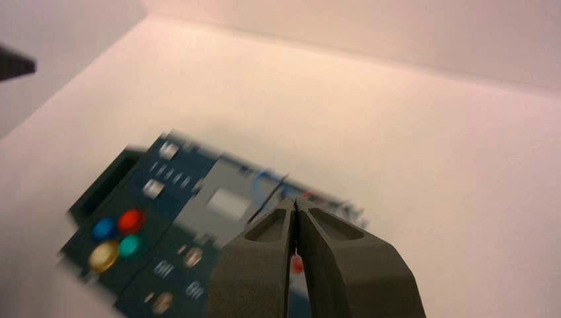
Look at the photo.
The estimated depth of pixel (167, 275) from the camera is 31.0cm.
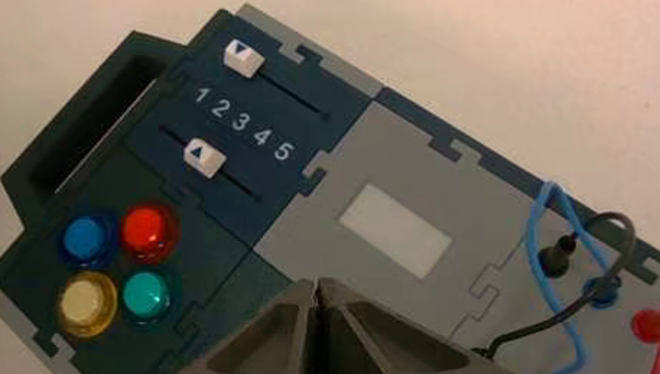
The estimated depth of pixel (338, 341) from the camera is 11.4cm.
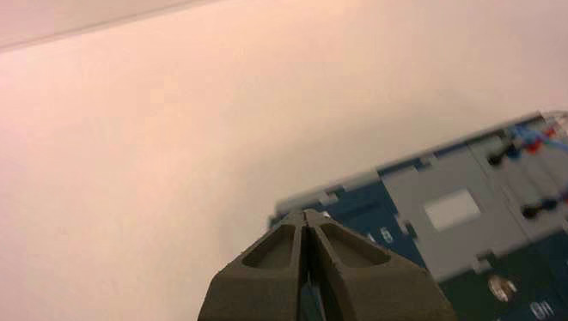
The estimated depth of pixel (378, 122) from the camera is 47.5cm.
